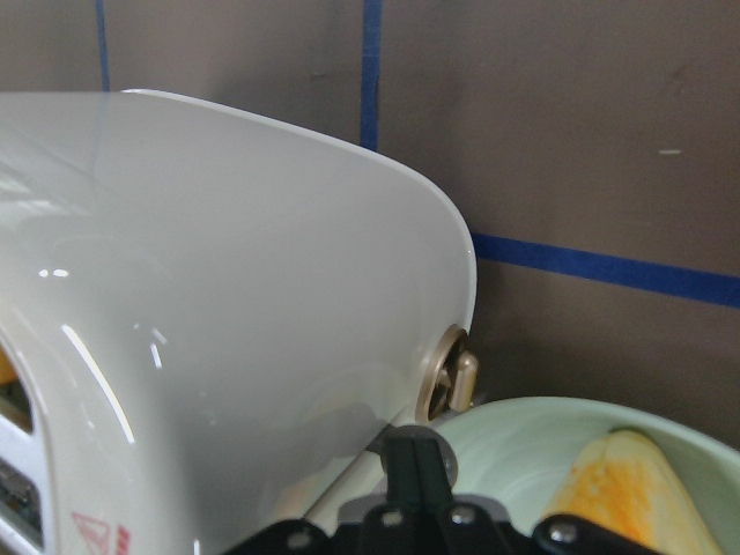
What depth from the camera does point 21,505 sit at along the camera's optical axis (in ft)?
0.453

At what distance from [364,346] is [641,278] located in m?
0.105

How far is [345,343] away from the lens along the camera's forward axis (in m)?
0.147

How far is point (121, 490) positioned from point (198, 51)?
27.7cm

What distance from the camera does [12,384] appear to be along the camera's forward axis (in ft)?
0.413

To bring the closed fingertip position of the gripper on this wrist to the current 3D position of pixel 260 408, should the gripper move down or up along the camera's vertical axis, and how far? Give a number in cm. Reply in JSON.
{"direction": "up", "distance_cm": 2.8}

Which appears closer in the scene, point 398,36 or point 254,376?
point 254,376

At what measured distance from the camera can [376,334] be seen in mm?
157

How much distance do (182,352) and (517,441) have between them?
0.524 ft

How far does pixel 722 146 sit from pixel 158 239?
0.167 metres

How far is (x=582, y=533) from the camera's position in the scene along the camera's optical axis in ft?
0.340

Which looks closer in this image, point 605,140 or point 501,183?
point 605,140

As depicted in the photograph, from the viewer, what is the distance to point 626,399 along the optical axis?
0.200 m

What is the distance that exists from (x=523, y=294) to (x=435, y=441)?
0.087m

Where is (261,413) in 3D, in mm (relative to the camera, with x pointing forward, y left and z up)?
(124, 25, -31)

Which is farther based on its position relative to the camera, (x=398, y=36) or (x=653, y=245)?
(x=398, y=36)

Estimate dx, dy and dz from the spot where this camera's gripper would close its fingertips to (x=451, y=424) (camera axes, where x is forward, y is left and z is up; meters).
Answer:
(0.061, -0.021, -0.003)

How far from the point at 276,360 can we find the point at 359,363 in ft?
0.094

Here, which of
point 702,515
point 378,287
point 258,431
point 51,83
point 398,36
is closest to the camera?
point 258,431

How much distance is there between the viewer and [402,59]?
23.1 cm

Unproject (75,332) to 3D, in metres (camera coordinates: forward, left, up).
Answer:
(0.106, 0.059, -0.011)

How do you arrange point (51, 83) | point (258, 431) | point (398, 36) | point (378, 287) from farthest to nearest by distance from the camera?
point (51, 83) → point (398, 36) → point (378, 287) → point (258, 431)

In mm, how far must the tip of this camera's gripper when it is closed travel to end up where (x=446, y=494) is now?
37

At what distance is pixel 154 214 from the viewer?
131 millimetres

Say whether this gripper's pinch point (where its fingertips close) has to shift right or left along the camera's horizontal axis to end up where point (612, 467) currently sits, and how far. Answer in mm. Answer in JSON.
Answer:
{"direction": "right", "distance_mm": 69}

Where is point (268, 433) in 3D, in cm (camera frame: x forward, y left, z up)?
(12.5, 2.4, -3.6)

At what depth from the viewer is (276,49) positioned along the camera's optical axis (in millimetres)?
276
